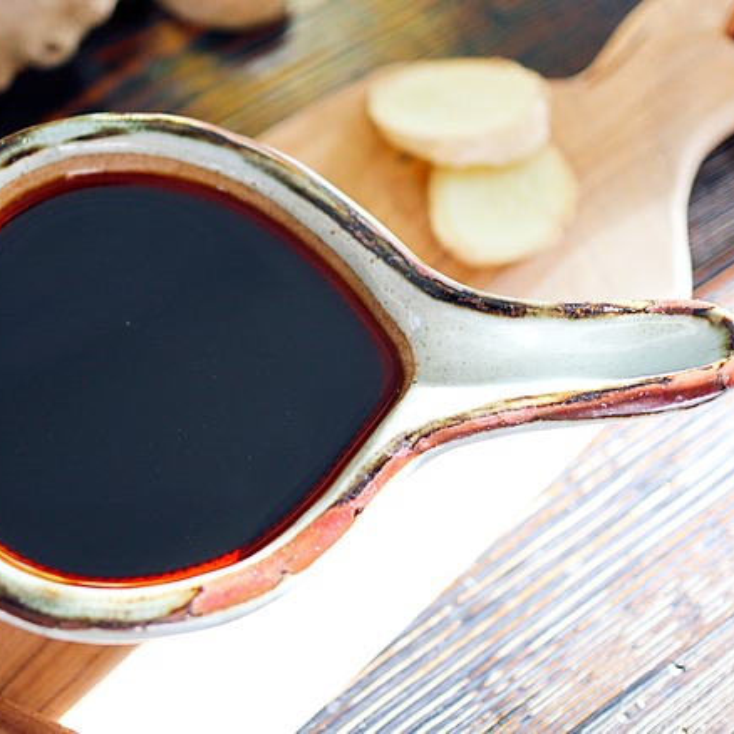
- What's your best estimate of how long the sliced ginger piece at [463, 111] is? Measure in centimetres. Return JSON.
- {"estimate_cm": 3.7}
